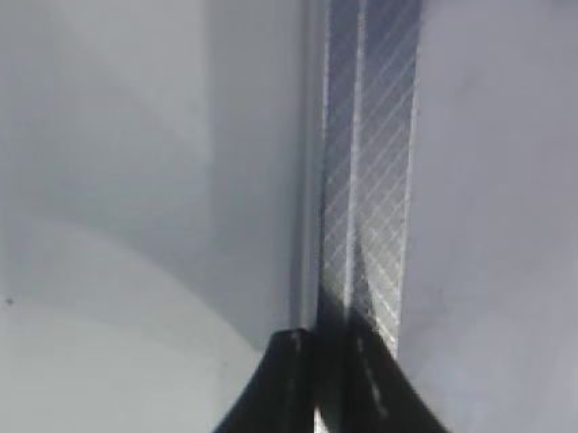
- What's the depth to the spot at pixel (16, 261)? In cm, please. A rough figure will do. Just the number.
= 12
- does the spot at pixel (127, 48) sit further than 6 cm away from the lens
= Yep.
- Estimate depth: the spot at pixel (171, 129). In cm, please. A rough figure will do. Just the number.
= 11
